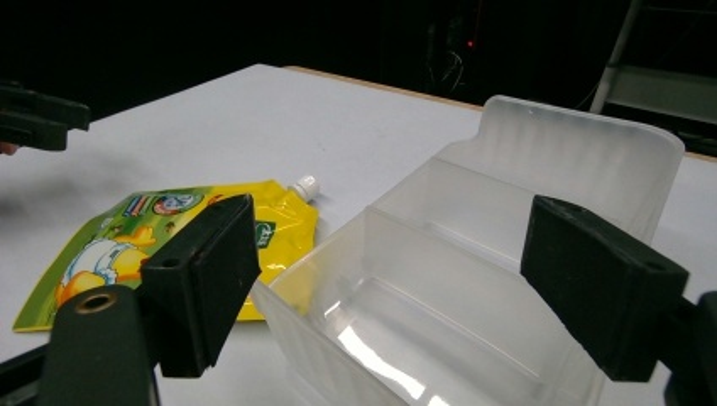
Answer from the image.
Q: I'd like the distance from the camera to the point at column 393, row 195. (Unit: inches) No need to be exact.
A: Roughly 10 in from the viewpoint.
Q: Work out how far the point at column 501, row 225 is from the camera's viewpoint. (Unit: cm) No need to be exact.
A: Maybe 26 cm.
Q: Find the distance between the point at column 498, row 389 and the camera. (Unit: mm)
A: Around 195 mm.
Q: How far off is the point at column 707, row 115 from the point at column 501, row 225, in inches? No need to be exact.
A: Straight line: 58 in.
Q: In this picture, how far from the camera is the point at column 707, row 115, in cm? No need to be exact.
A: 123 cm or so.
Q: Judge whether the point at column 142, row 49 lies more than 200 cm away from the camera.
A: No
